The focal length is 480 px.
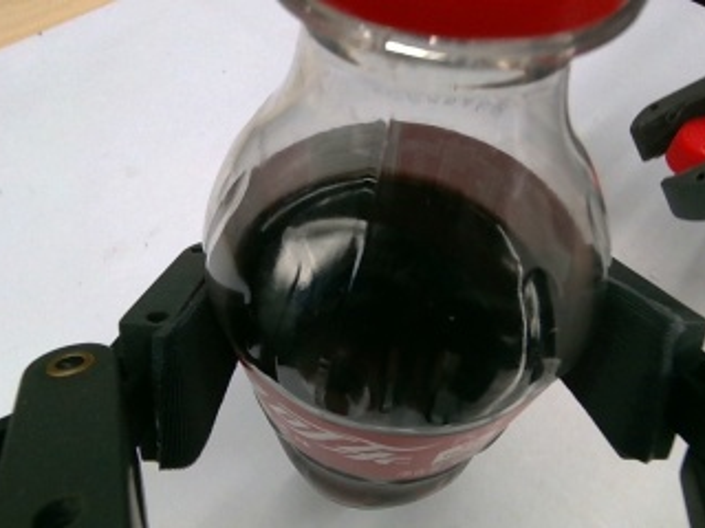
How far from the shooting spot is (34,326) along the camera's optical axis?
0.207 metres

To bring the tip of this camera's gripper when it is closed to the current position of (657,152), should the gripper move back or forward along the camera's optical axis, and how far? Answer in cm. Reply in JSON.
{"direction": "forward", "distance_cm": 8.6}

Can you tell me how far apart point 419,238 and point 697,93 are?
184 millimetres

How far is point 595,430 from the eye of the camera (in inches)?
7.73

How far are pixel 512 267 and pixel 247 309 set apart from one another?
0.040 metres

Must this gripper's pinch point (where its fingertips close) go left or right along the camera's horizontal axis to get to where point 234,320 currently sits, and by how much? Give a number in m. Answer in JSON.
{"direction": "left", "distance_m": 0.030}

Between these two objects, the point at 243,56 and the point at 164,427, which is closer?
the point at 164,427

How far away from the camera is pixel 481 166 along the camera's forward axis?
0.064 meters

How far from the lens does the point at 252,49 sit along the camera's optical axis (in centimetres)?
31.5

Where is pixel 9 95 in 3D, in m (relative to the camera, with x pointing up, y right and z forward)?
(0.099, -0.202, 0.281)

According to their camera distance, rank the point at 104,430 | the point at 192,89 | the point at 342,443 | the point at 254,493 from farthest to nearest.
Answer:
the point at 192,89 > the point at 254,493 > the point at 342,443 > the point at 104,430

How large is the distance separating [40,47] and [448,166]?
34.7 centimetres

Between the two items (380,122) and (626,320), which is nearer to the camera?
(380,122)

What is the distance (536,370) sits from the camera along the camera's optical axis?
0.073 metres

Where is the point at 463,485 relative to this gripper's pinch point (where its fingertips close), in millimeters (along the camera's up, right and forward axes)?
(-83, 32, 71)

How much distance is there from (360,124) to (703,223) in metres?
0.275

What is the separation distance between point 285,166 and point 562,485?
17.8 centimetres

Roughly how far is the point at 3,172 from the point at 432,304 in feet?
0.897

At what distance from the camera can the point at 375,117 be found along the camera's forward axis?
0.199 ft

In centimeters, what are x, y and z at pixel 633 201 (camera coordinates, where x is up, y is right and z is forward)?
(3.5, 15.7, 26.5)

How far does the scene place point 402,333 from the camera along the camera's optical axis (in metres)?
0.067

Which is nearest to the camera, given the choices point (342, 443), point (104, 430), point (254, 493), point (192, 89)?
point (104, 430)

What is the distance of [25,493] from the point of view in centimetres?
4.9

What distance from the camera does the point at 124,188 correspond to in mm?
249

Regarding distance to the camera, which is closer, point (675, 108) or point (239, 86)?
point (675, 108)

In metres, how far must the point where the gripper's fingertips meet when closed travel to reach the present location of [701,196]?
0.126

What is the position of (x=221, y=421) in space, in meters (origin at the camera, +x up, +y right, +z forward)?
(-0.063, -0.052, 0.190)
